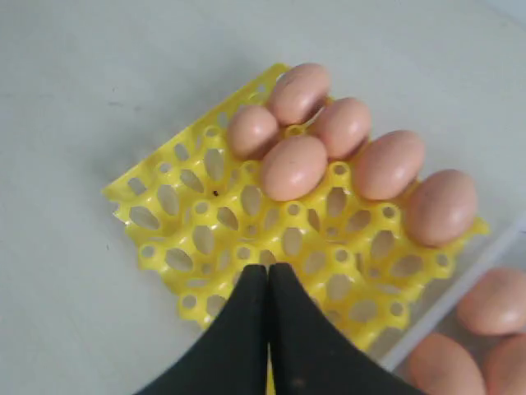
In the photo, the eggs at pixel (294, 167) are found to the right of the gripper.
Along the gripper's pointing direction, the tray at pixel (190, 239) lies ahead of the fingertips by 15.7 cm.
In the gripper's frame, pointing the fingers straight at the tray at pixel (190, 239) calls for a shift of 5.1 cm to the left and 6.6 cm down.
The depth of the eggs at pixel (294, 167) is 27.8 cm.
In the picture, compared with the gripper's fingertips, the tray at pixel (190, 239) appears higher.
